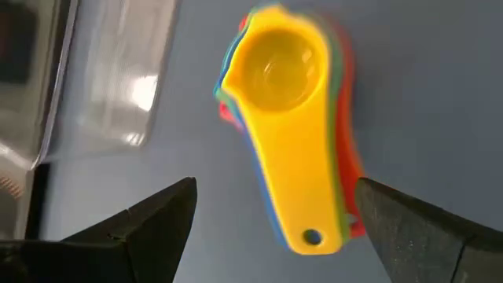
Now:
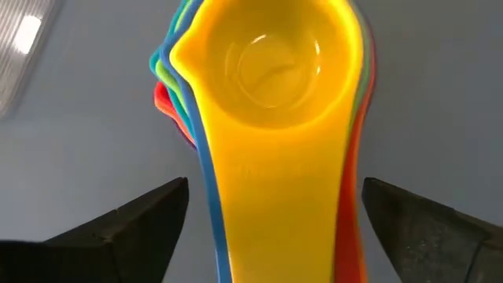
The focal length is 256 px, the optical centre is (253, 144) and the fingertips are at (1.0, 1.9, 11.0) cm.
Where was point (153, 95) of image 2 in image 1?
[219, 111]
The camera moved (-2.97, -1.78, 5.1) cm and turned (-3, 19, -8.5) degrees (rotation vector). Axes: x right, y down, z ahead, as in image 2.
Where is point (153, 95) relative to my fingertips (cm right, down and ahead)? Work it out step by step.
Same point in image 1: (219, 111)
Lens distortion: small, but there's too little parallax to triangulate reliably
Depth by eye ≈ 15.6 cm
Right of the camera = (x − centre x) × depth ÷ focal length = (153 − 253) × 15.6 ÷ 256 = -6.1 cm
Down from the camera = (y − centre y) × depth ÷ focal length = (95 − 144) × 15.6 ÷ 256 = -3.0 cm
Offset = (right, down, depth) − fingertips = (-6.1, -3.0, 15.6) − (1.0, 1.9, 11.0) = (-7.1, -4.9, 4.6) cm
Between the fingers? no
